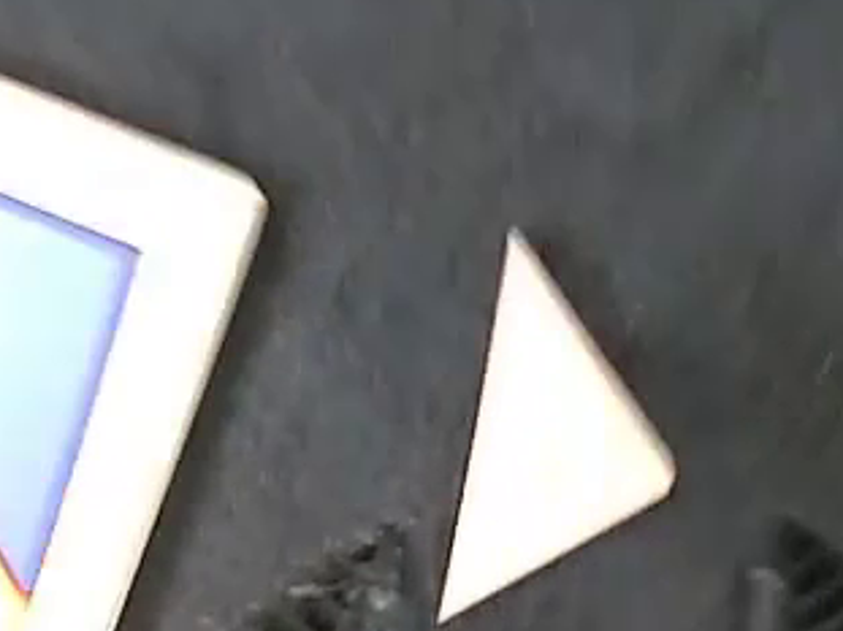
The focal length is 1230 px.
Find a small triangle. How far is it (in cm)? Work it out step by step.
Position in the image: (551, 431)
Opposite edges: (474, 427), (672, 462)
Size in the image = sqrt((672 - 474)**2 + (462 - 427)**2) = 201 px
Physical size ~ 2.6 cm
Distance from the camera = focal length * physical size / size in the image = 1230 * 2.6 / 201 = 15.9 cm
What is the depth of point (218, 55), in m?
0.142
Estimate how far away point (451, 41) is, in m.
0.142
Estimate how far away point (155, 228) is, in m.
0.144
